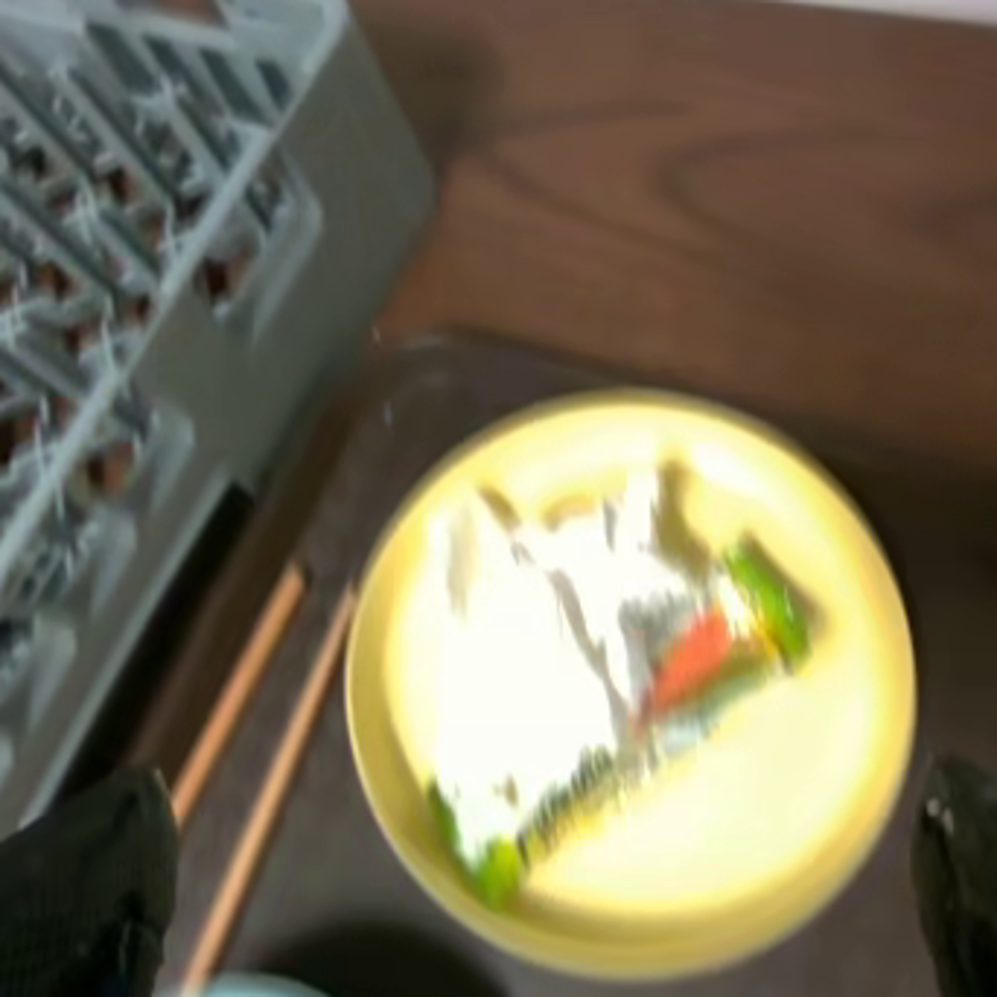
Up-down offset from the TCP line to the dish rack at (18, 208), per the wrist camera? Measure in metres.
Nudge it 0.013 m up.
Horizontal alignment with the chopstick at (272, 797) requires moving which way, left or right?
Going by the photo, left.
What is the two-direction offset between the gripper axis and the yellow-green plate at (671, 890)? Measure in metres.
Shift 0.046 m to the right and 0.166 m down.
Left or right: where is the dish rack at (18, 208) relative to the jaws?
Easy: left.
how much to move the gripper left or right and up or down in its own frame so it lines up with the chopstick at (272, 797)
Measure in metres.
To line the gripper up with the chopstick at (272, 797) in its own frame, it should move 0.090 m to the left and 0.164 m down.
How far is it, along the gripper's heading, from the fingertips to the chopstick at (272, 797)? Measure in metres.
The chopstick at (272, 797) is 0.187 m ahead.
